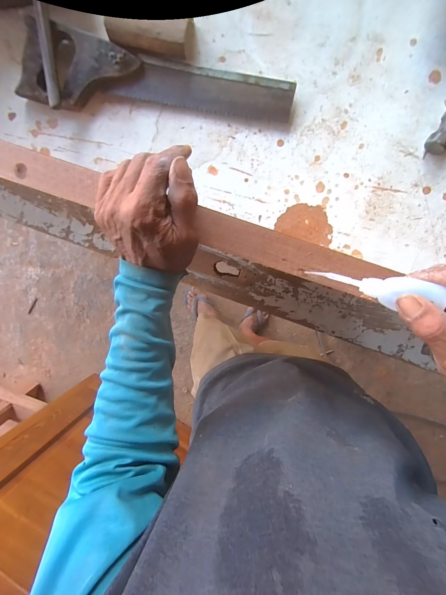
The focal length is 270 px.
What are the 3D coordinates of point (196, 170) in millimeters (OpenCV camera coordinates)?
(-36, -174, 365)

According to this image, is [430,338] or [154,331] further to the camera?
[154,331]

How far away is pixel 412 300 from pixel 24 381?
65.44 inches

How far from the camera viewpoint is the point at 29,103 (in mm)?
361

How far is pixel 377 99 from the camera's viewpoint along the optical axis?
0.346 m

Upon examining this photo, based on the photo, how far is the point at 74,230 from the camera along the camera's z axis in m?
0.388

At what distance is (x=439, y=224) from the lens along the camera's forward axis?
0.364 meters

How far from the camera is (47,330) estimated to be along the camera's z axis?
130.5cm

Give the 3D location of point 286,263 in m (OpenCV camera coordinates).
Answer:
(0.066, -0.035, 0.277)

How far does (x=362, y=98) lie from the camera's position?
347mm

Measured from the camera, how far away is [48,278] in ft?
4.134

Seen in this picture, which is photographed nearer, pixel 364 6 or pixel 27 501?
pixel 364 6

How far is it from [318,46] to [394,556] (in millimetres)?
521

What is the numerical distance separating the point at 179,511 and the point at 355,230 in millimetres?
388

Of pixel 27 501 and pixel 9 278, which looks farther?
pixel 9 278

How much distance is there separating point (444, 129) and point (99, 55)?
0.440 metres

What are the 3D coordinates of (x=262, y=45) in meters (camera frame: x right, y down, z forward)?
(0.051, -0.326, 0.343)

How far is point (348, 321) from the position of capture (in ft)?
1.290

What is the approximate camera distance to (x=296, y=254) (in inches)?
10.84

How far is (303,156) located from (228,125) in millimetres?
110

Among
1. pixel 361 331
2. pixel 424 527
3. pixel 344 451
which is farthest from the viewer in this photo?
pixel 361 331

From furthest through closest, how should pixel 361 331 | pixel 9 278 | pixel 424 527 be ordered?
pixel 9 278 > pixel 361 331 > pixel 424 527

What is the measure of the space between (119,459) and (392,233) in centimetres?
44.0
